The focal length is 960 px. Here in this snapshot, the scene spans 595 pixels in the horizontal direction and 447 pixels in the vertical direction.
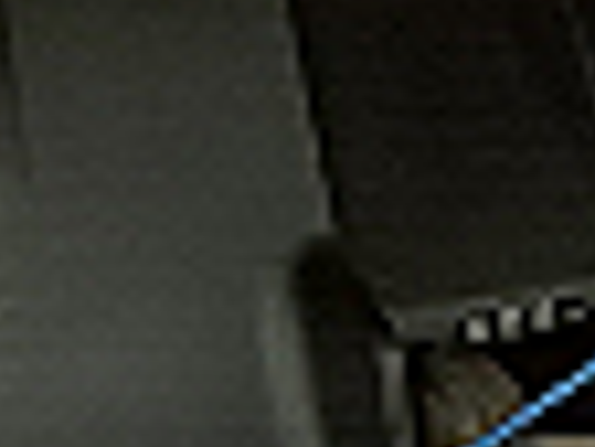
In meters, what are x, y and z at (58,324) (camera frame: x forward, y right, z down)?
(0.396, -0.094, 0.041)

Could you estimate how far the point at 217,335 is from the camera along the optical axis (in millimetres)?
405

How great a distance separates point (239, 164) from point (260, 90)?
0.120 ft

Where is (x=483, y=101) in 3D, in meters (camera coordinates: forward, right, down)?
(0.504, 0.098, -0.064)

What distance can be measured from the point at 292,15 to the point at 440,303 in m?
0.15

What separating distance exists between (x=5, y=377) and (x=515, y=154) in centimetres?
27.0

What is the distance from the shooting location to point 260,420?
39.8 cm

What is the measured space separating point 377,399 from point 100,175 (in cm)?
14.7

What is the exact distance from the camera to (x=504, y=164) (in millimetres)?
494

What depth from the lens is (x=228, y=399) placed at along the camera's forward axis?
39.9cm

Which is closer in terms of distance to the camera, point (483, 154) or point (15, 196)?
point (15, 196)

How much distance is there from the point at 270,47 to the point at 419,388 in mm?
171

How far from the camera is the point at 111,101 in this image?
0.42 m

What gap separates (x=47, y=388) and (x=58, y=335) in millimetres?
21

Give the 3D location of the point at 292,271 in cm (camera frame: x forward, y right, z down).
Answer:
(41.7, -0.2, 2.1)

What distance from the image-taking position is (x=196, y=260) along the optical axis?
1.351 feet

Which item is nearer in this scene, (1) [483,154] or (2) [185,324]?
(2) [185,324]

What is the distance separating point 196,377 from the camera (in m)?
0.40

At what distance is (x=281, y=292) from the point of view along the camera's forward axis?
413mm

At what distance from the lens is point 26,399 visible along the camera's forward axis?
0.39 metres
